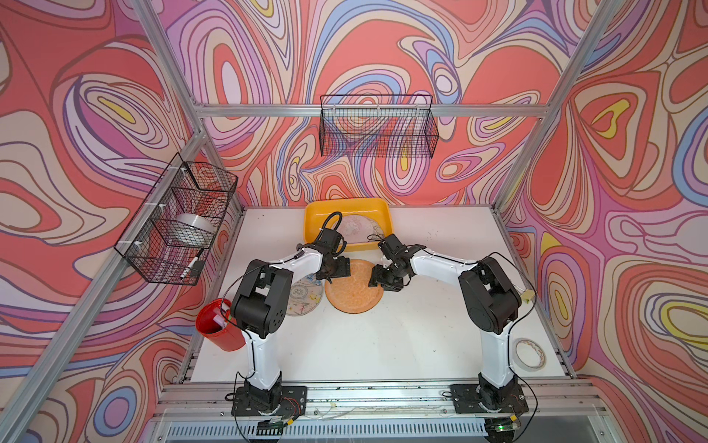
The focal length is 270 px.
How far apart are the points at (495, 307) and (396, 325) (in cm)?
42.0
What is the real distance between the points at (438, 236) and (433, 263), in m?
0.507
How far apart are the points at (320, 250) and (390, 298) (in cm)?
34.8
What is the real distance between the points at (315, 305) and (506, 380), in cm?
58.2
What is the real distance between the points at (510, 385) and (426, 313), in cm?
31.1
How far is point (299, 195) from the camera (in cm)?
121.7
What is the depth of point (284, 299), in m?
0.536
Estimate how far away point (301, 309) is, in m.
0.919
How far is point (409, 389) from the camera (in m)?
0.778
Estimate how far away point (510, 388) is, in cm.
65.3
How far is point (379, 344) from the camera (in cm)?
84.9
